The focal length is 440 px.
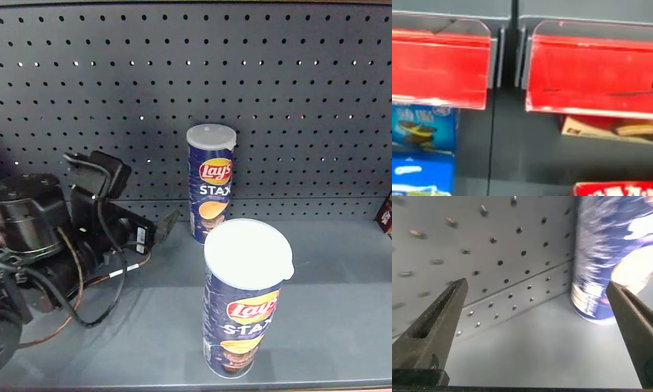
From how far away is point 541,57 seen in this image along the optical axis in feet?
0.73

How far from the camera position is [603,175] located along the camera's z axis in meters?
0.62

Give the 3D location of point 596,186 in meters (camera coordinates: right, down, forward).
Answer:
(0.078, 0.095, 0.499)

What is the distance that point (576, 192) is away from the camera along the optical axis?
498 millimetres

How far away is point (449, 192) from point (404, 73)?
0.867 ft

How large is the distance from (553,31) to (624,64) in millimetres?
38

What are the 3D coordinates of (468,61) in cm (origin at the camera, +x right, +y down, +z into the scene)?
(-2.8, -1.9, 22.4)

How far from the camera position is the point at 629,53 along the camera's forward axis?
22.3 centimetres

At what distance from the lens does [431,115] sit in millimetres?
533

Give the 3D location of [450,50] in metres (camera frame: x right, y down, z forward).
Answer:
(-0.037, -0.024, 0.220)

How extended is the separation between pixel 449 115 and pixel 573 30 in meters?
0.33

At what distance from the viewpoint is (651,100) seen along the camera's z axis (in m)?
0.24

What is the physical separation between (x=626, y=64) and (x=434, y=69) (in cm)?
9.6

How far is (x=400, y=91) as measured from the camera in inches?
9.17

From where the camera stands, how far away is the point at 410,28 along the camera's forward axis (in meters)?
0.22

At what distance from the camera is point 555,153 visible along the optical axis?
2.071ft
